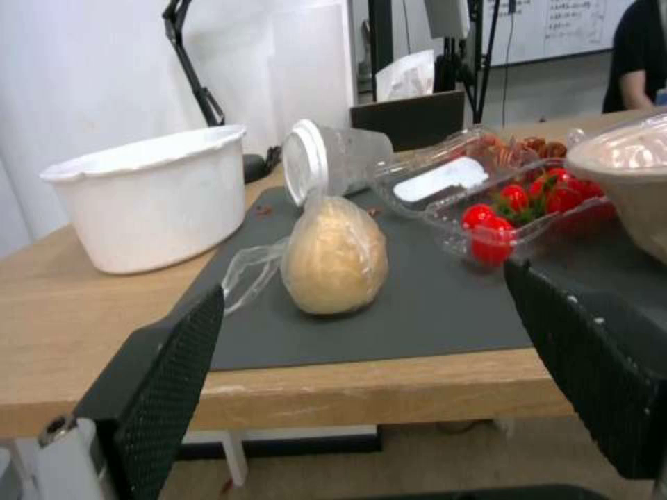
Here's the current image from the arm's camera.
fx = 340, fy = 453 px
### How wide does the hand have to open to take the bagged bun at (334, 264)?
7.5 centimeters

